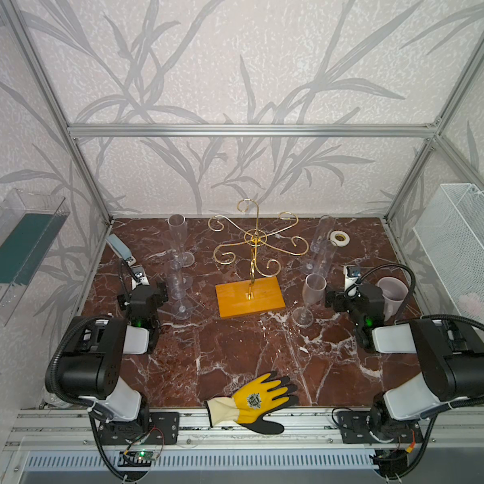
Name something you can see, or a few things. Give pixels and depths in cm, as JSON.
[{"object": "clear wine glass", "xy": [178, 280], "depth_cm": 84.0}, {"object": "clear wine glass", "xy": [323, 251], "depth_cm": 97.6}, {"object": "clear wine glass", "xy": [324, 244], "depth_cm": 102.2}, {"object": "yellow wooden rack base", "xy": [234, 299], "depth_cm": 97.7}, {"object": "pink item in basket", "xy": [471, 303], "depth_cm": 74.3}, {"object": "gold wire wine glass rack", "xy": [223, 256], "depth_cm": 110.8}]
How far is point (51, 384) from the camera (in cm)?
45.2
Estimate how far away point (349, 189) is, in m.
1.196
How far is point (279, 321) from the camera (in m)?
0.945
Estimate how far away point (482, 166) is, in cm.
82.4
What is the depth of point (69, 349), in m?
0.478
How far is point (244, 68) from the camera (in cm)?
84.9
